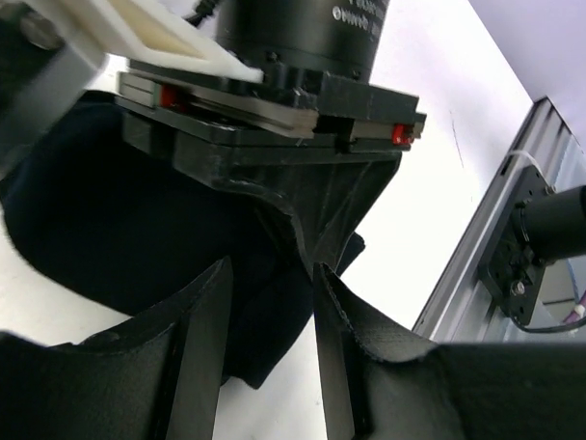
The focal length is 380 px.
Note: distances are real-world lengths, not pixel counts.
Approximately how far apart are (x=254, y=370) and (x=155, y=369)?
0.125 meters

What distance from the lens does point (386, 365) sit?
4.1cm

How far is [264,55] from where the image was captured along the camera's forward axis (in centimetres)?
11.1

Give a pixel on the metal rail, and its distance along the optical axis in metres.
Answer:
[469,245], 0.335 metres

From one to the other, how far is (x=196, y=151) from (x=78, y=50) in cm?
3.5

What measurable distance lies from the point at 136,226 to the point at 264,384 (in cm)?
10.4

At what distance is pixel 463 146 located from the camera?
0.384 m

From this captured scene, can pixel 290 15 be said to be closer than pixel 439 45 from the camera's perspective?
Yes

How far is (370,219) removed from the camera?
27.6cm

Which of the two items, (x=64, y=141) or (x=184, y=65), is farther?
(x=64, y=141)

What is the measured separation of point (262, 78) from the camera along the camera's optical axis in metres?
0.096

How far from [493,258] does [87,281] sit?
31.5 cm

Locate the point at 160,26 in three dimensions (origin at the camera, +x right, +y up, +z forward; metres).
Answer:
(-0.027, 0.039, 0.076)

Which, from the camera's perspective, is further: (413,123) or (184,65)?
(413,123)

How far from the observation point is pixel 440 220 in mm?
325

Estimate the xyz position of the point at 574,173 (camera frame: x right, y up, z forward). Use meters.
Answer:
(0.394, 0.065, 0.529)

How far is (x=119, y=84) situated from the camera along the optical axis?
123 millimetres

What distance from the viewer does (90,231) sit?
169 mm
